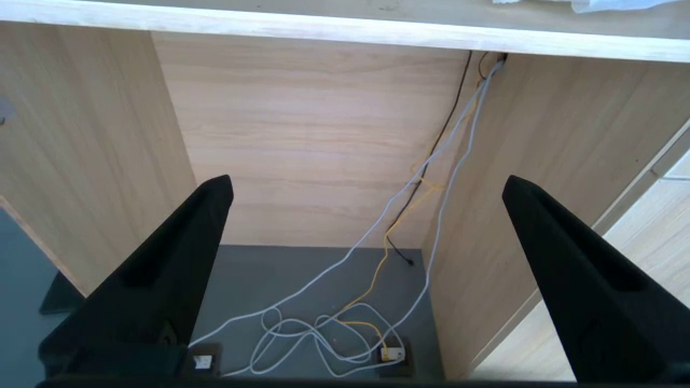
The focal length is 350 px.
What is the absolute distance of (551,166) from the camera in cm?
60.8

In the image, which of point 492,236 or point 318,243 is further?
point 318,243

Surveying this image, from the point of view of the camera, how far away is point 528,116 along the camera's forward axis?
0.675 meters

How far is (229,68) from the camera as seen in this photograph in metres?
0.814

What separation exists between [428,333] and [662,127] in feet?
2.830

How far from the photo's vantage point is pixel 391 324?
112.0 centimetres

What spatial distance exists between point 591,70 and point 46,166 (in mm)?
794

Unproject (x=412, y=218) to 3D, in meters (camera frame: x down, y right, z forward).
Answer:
(0.052, 0.221, 1.182)

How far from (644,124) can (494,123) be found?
365mm

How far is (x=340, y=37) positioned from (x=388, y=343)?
0.995 metres

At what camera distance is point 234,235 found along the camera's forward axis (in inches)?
48.58

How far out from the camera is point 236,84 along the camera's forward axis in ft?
2.765

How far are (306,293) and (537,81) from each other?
2.869ft

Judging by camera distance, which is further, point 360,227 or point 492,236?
point 360,227

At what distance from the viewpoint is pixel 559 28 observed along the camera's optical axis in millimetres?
273

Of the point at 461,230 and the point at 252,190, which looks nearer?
the point at 461,230

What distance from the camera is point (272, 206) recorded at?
113.7 cm

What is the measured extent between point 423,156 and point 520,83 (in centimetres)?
34.4

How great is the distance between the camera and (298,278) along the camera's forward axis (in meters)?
1.198

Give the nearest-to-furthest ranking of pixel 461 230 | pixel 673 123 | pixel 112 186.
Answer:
pixel 673 123, pixel 112 186, pixel 461 230

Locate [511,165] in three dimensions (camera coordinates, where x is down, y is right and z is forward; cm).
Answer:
(-7.6, 33.9, 72.8)

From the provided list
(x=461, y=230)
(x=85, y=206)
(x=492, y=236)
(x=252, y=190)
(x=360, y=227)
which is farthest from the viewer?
(x=360, y=227)

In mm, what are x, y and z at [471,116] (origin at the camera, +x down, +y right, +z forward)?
(-213, 314, 887)
